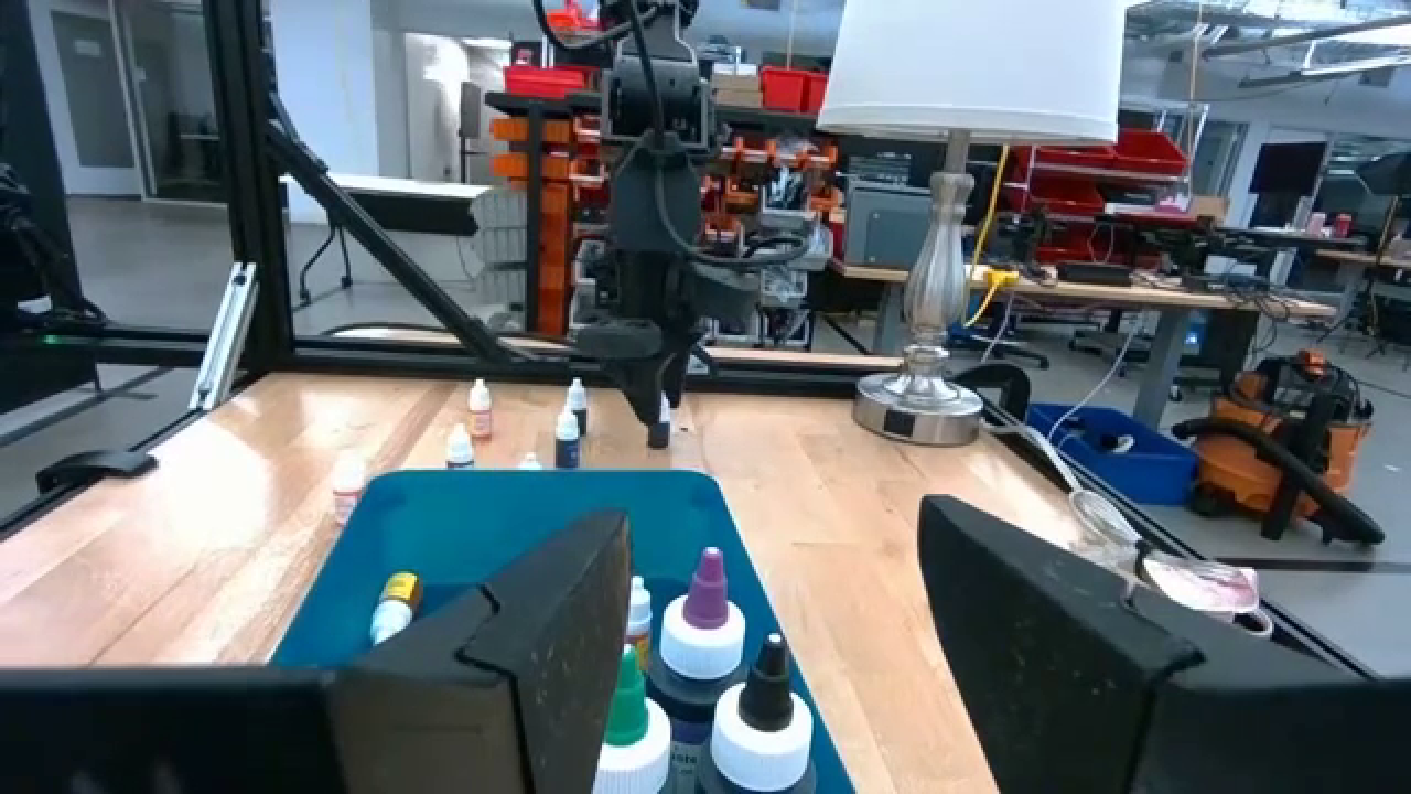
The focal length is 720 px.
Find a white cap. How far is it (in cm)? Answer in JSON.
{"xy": [761, 757], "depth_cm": 18.9}
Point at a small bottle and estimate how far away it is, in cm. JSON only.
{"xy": [400, 603], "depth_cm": 35.6}
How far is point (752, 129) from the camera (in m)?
2.18
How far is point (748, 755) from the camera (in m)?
0.19
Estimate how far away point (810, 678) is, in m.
0.36
